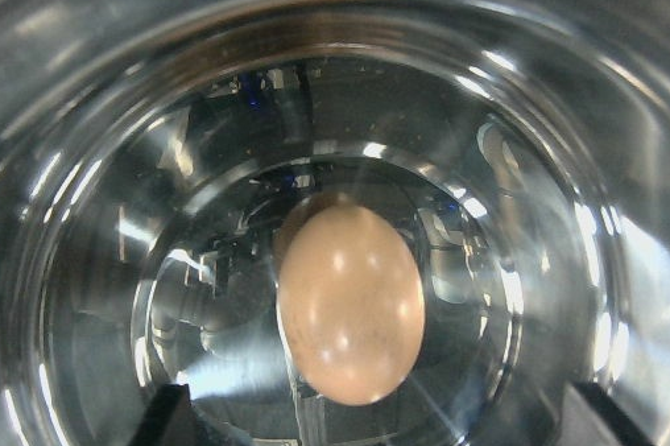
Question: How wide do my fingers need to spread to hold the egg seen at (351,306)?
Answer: roughly 4.1 centimeters

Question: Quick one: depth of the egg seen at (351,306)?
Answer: roughly 16.1 centimeters

